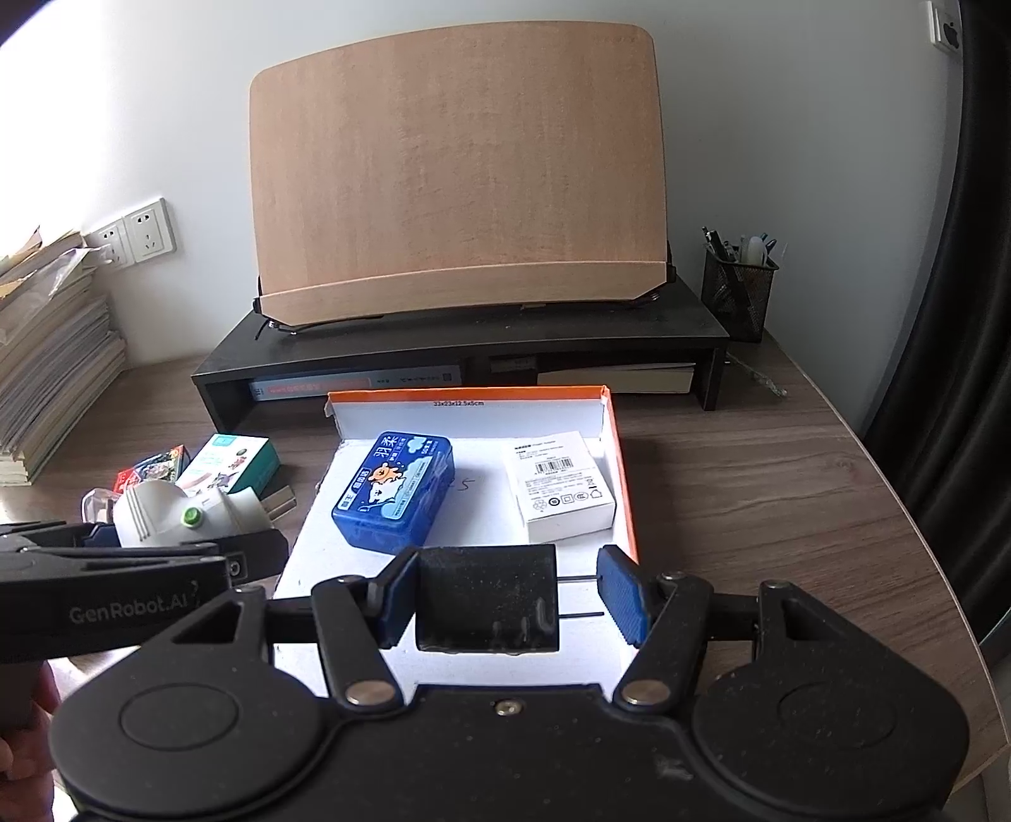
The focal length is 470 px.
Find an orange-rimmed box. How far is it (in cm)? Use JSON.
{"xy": [479, 512], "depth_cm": 32.4}
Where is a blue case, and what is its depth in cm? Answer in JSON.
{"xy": [387, 509], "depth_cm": 28.8}
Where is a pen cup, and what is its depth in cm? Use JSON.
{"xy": [735, 289], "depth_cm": 46.4}
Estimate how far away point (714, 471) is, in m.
0.342
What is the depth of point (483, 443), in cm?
37.9
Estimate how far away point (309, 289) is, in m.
0.388
